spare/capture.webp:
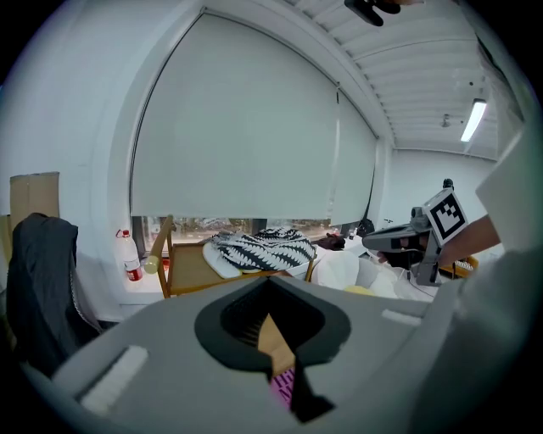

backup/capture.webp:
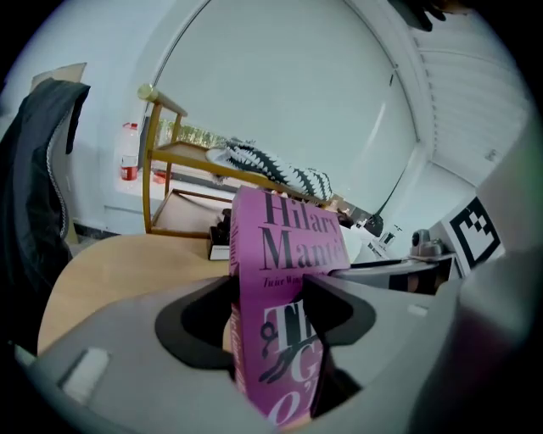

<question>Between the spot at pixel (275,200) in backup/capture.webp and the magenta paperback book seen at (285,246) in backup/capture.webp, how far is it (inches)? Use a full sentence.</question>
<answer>The real-world distance between the magenta paperback book seen at (285,246) in backup/capture.webp and the spot at pixel (275,200) in backup/capture.webp is approximately 1.6 in.</answer>
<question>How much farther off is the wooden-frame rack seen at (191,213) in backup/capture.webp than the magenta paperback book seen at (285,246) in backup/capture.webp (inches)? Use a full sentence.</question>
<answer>Relative to the magenta paperback book seen at (285,246) in backup/capture.webp, the wooden-frame rack seen at (191,213) in backup/capture.webp is further back by 14.4 in.</answer>
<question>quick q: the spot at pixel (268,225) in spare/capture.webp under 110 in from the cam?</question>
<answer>Yes.</answer>
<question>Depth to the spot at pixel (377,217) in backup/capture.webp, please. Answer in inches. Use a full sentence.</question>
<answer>The spot at pixel (377,217) in backup/capture.webp sits 79.0 in from the camera.</answer>
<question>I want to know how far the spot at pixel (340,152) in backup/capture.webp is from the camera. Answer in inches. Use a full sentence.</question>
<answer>The picture puts the spot at pixel (340,152) in backup/capture.webp at a depth of 38.0 in.</answer>
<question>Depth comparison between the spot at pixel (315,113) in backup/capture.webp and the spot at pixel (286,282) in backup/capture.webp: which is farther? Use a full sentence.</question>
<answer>Depth comparison of the spot at pixel (315,113) in backup/capture.webp and the spot at pixel (286,282) in backup/capture.webp: the farther is the spot at pixel (315,113) in backup/capture.webp.</answer>
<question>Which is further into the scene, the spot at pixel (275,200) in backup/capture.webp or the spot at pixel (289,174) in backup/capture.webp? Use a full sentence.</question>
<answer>When the spot at pixel (275,200) in backup/capture.webp and the spot at pixel (289,174) in backup/capture.webp are compared by camera distance, the farther is the spot at pixel (289,174) in backup/capture.webp.</answer>
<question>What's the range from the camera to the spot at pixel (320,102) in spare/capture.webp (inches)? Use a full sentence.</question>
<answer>From the look of it, the spot at pixel (320,102) in spare/capture.webp is 40.3 in from the camera.</answer>
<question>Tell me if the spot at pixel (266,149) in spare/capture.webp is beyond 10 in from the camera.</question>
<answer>Yes.</answer>
